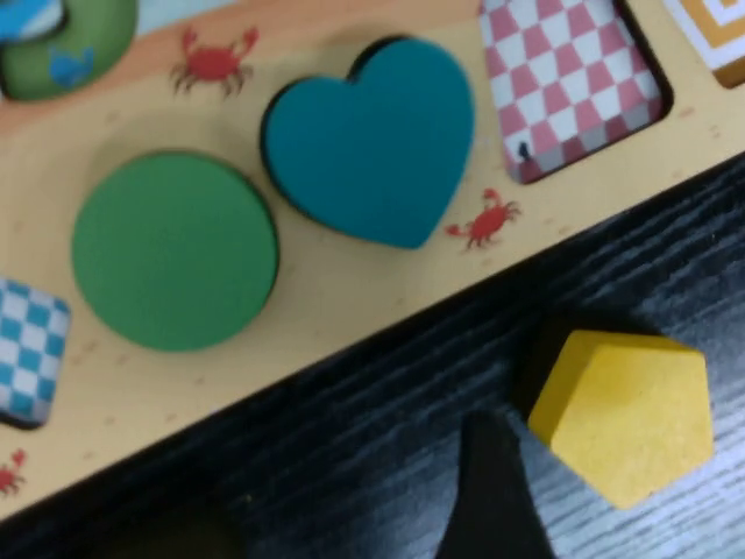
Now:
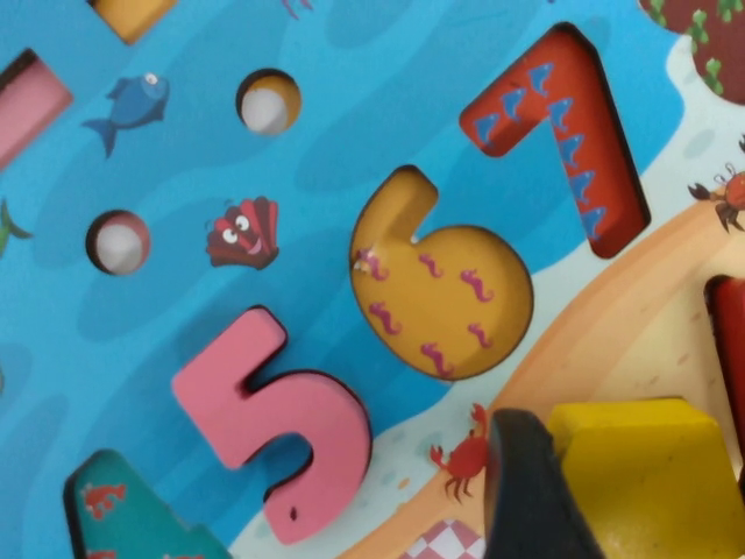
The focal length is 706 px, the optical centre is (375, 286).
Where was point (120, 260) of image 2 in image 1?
out of view
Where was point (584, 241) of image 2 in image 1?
out of view
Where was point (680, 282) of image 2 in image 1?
out of view
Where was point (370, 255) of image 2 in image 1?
out of view
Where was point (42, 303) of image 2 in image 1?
out of view
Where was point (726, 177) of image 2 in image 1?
out of view
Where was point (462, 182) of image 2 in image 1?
out of view
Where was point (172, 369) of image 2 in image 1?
out of view
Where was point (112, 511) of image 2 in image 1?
out of view
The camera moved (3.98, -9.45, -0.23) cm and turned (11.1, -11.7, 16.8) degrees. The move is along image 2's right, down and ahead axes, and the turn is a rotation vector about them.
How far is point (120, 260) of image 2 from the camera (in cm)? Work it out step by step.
Same point in image 1: out of view, so can't triangulate
Depth by eye ≈ 12.9 cm
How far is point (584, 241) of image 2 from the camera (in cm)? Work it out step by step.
Same point in image 1: out of view, so can't triangulate
Depth by eye ≈ 12.4 cm
